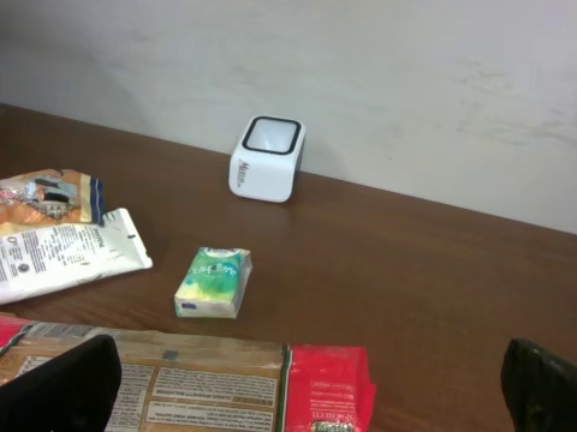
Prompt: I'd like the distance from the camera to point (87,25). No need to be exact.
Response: The distance between the lens and point (87,25) is 705 mm.

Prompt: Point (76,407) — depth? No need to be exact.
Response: Along the camera's viewing axis, point (76,407) is 82 mm out.

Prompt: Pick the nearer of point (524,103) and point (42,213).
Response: From the camera's viewpoint, the closer of point (524,103) and point (42,213) is point (42,213).

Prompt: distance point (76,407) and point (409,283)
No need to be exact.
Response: The real-world distance between point (76,407) and point (409,283) is approximately 378 mm.

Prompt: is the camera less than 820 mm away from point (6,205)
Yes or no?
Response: yes

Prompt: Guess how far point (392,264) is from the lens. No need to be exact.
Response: The distance between the lens and point (392,264) is 445 mm.

